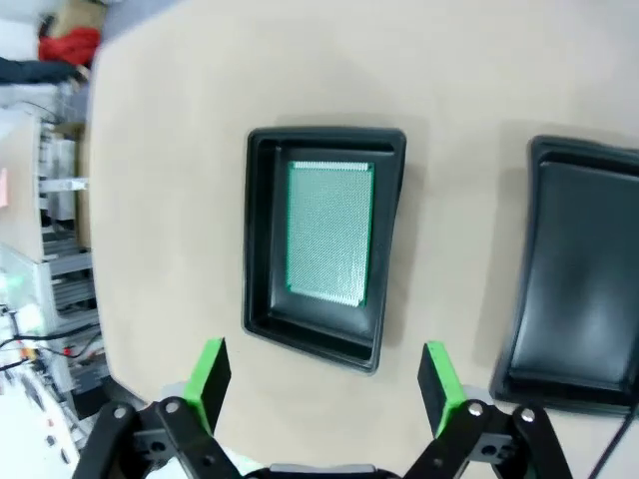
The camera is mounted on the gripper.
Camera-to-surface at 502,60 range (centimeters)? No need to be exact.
21

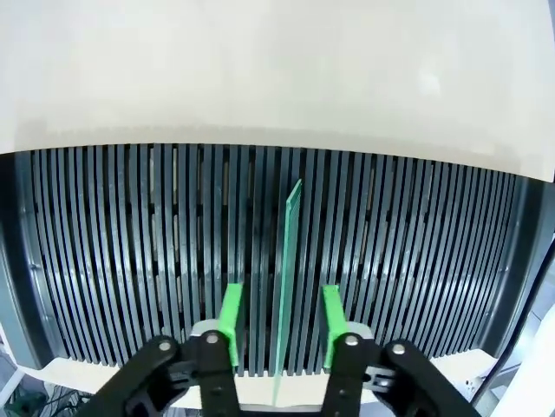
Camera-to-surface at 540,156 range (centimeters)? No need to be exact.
24

